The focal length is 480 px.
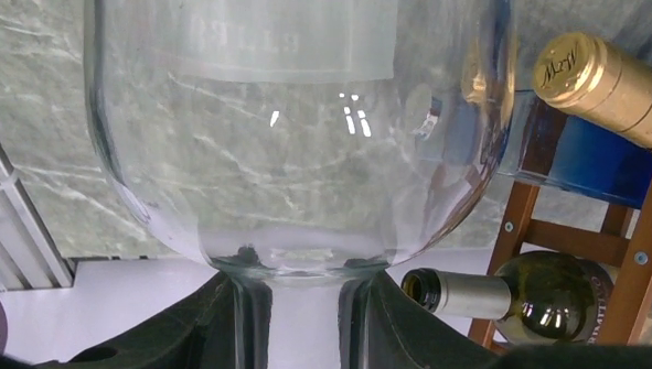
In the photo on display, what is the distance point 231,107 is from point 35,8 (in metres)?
0.259

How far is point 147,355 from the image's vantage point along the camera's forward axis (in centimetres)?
6.9

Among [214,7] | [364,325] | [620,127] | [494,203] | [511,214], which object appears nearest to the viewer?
[214,7]

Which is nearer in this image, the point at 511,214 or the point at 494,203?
the point at 511,214

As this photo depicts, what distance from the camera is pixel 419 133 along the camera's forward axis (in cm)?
9.2

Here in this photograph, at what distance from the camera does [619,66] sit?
17.7 cm

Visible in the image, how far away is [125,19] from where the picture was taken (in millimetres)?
85

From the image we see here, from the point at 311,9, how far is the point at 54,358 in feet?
1.752

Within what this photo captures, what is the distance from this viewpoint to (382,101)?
0.282 ft

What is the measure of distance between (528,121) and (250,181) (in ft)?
0.762

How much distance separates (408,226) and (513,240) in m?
0.305

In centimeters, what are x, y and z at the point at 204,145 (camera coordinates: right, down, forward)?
(-2.2, -0.7, 8.5)

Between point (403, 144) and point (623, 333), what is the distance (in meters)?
0.272

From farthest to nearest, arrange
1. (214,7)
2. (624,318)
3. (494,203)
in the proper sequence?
(494,203), (624,318), (214,7)

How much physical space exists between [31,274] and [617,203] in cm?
54.9

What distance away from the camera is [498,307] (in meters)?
0.306

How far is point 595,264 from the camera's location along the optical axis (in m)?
0.323

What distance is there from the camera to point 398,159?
9.0 centimetres

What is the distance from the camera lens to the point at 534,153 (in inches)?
11.01

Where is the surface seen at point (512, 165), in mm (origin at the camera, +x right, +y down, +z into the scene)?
(109, -11, 281)

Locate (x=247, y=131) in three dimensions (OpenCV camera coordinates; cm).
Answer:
(-1.3, -0.9, 8.3)

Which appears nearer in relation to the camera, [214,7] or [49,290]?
[214,7]
